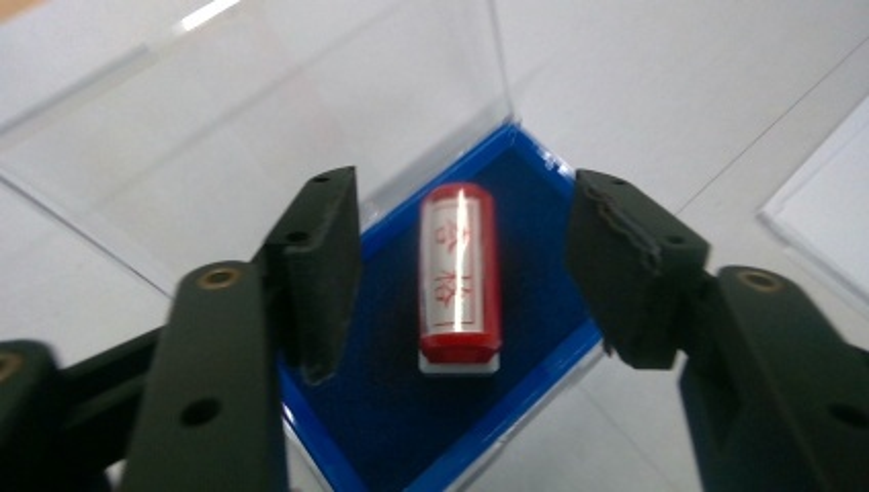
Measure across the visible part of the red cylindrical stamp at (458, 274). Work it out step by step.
Real size: about 5.7 cm
Edges: (456, 183), (461, 371)
Size in the image = sqrt((461 - 456)^2 + (371 - 183)^2) = 188 px
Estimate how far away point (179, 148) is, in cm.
19.9
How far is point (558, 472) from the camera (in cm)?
14.5
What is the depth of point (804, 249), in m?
0.17
